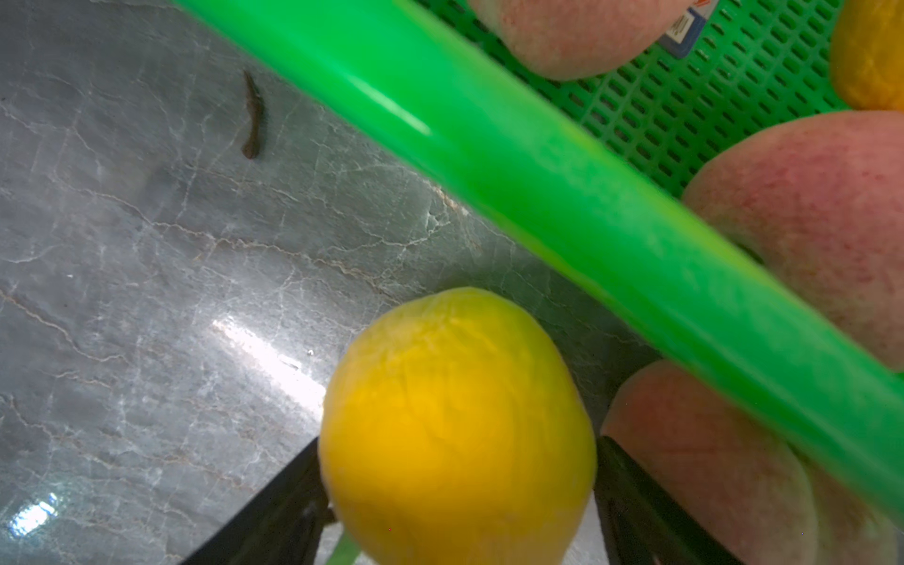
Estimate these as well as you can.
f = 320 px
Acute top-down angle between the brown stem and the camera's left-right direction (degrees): 88 deg
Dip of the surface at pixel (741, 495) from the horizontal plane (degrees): 41 deg
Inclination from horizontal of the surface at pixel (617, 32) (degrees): 76 deg
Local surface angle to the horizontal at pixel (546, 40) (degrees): 86 deg
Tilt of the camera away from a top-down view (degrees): 4 deg
